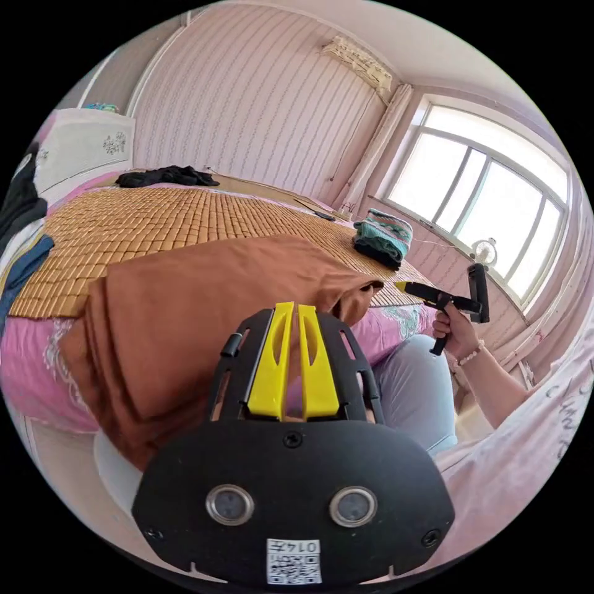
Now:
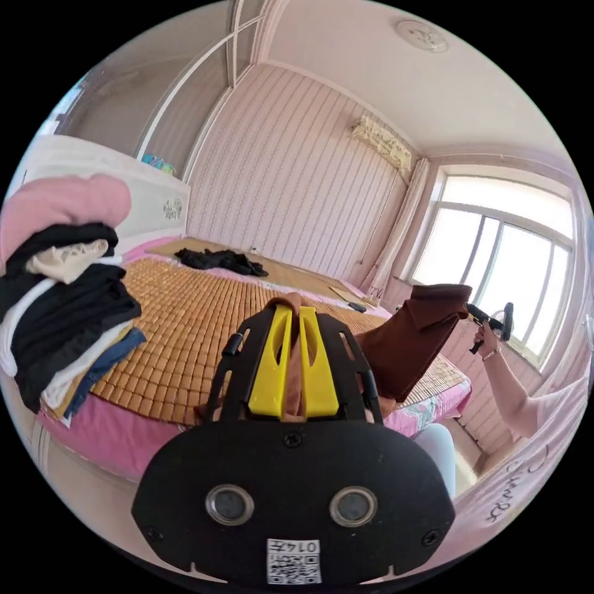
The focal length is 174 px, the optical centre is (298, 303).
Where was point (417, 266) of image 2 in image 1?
[394, 186]
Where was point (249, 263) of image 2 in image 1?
[195, 172]
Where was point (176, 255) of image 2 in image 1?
[115, 183]
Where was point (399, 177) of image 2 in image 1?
[377, 97]
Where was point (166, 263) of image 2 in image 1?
[103, 190]
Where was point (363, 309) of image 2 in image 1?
[332, 219]
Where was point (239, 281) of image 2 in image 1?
[182, 189]
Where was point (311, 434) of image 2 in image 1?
on the gripper
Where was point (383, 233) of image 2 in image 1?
[357, 150]
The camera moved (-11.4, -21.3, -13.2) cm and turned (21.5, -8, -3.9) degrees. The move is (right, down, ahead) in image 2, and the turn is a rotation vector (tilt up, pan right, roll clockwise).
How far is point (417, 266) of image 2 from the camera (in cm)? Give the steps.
Same point in image 1: (394, 186)
Lens distortion: too large to triangulate
Estimated depth ~ 248.0 cm
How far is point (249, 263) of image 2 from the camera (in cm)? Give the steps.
Same point in image 1: (195, 172)
Lens distortion: too large to triangulate
Estimated depth ~ 136.2 cm
